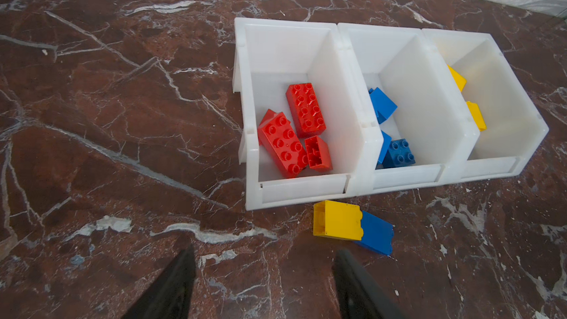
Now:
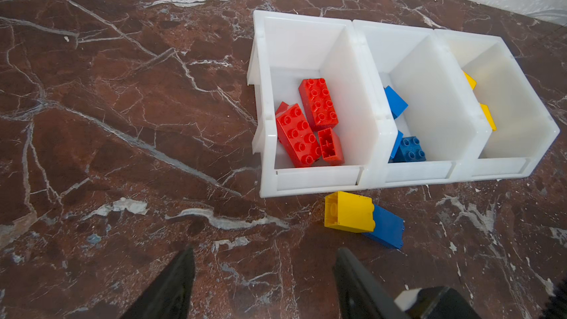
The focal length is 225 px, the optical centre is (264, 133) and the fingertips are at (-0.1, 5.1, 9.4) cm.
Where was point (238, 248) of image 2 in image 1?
[225, 262]
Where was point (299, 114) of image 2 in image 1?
[285, 122]
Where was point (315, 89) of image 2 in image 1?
[302, 95]
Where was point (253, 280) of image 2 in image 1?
[241, 294]
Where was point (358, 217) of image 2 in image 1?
[346, 226]
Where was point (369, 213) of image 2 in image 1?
[356, 221]
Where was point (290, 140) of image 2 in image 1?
[275, 150]
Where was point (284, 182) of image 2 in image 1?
[269, 194]
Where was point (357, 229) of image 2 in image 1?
[345, 238]
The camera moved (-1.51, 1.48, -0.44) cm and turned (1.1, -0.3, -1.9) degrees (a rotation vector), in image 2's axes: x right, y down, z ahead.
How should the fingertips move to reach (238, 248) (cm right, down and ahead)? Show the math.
In image 1: (225, 262)
Lens distortion: small
With the camera's turn undone = (225, 262) rotated by (-1.1, 0.3, 1.9) degrees = (221, 266)
Disparity in y = 266 - 248 = 18 px
Pixels from centre = 266 - 133 = 133 px
Depth = (focal length * move down - pixels from centre * move ahead) / disparity = (225 * 1.48 - 133 * (-0.44)) / 18 = (333 - (-58.52)) / 18 = 391.52 / 18 = 21.8 cm
Right of the camera ~ -2.5 cm
Down from the camera ~ 10.4 cm
Offset = (right, down, depth) - fingertips = (-2.5, 10.4, 21.8) - (-0.1, 5.1, 9.4) = (-2.4, 5.3, 12.4) cm
Is that point where the fingertips would close? no
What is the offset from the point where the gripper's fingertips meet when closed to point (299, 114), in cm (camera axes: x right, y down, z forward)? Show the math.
In image 1: (285, 122)
Lens distortion: small
With the camera's turn undone = (285, 122) rotated by (-1.1, 0.3, 1.9) degrees = (286, 127)
Disparity in x = 286 - 299 = -13 px
Pixels from centre = 286 - 264 = 22 px
Depth = (focal length * move right - pixels from centre * move ahead) / disparity = (225 * (-1.51) - 22 * (-0.44)) / (-13) = (-339.75 - (-9.68)) / (-13) = -330.07 / (-13) = 25.4 cm
Right of the camera ~ 4.0 cm
Down from the camera ~ -2.0 cm
Offset = (right, down, depth) - fingertips = (4.0, -2.0, 25.4) - (-0.1, 5.1, 9.4) = (4.1, -7.1, 16.0) cm
Is that point where the fingertips would close? no
